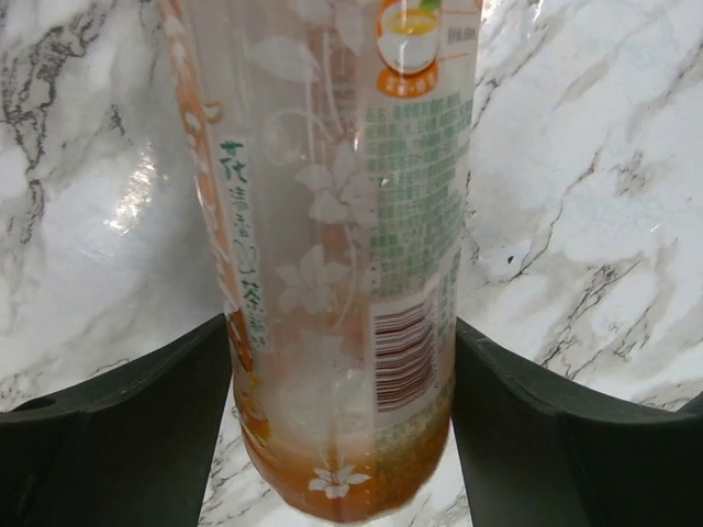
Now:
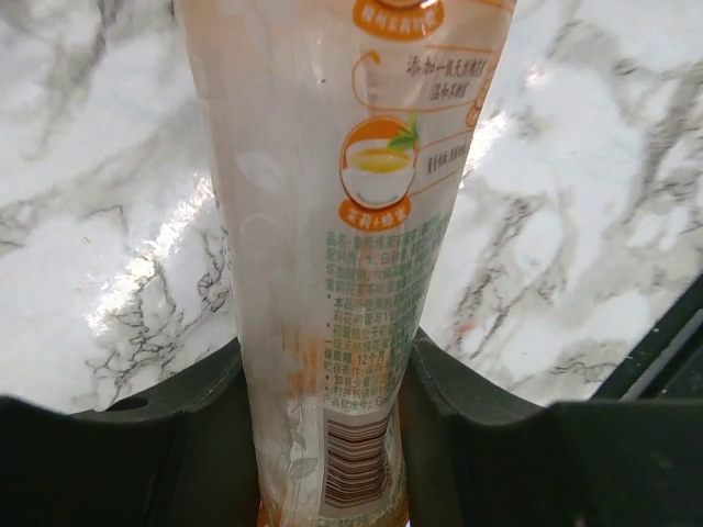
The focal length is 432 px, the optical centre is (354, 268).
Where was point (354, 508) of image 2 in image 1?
moved
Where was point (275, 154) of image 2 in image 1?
moved
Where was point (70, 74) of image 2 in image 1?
[14, 233]
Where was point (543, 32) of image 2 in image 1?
[681, 38]
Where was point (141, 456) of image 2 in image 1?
on the gripper
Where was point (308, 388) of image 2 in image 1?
moved
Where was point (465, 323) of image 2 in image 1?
hidden
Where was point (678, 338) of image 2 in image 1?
out of view
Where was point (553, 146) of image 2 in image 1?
[662, 197]
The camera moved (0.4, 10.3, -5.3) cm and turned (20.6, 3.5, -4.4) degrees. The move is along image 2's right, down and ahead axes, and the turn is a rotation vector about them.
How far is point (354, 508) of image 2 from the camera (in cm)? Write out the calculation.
Match in image 1: it moved, so can't triangulate
Estimated depth ≈ 10.3 cm
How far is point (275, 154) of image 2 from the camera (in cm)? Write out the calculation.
Match in image 1: it moved, so can't triangulate
Estimated depth ≈ 6.8 cm
